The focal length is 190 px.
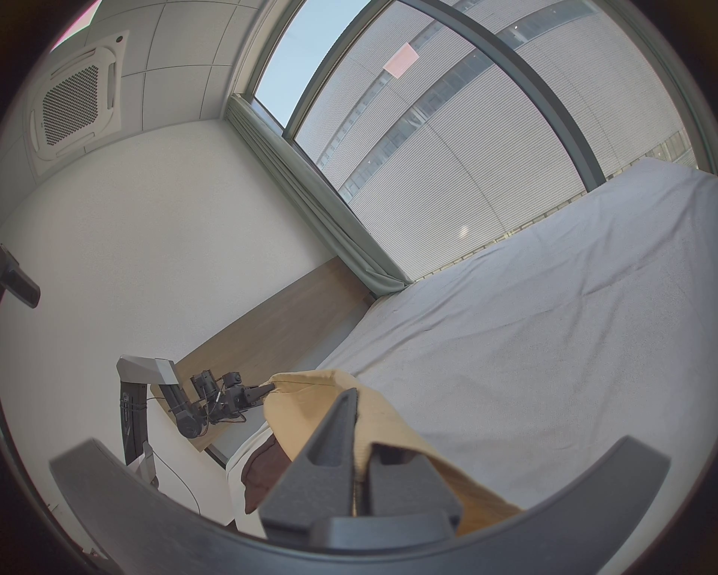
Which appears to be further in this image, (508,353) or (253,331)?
(253,331)

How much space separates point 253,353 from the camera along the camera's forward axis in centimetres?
91.2

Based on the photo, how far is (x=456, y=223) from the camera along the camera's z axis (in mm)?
1067

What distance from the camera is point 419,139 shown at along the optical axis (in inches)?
37.03

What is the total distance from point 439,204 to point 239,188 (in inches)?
57.94

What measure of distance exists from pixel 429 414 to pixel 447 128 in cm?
129.6

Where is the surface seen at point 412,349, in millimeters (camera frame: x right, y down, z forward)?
(179, 203, 602)

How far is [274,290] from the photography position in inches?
46.34

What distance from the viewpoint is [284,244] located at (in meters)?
1.35

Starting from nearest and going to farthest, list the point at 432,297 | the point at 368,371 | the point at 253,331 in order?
the point at 368,371
the point at 432,297
the point at 253,331

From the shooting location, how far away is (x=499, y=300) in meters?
0.49

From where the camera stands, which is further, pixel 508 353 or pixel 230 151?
pixel 230 151

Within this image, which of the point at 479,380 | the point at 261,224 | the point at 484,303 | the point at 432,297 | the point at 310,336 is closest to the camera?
the point at 479,380

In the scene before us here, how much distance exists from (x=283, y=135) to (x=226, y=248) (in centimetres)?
115.4

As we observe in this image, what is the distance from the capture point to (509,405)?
9.14 inches

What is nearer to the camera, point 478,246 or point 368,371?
point 368,371

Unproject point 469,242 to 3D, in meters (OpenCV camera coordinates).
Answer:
(0.690, -0.274, 1.069)

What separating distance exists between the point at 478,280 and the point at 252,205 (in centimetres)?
154.2

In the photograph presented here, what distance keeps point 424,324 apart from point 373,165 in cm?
107.4

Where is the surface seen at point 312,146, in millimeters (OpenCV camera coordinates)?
(-365, -1132, 1329)

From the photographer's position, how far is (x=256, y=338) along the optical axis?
3.134ft

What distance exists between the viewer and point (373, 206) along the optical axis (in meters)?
1.30

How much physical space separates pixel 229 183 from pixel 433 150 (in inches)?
58.83
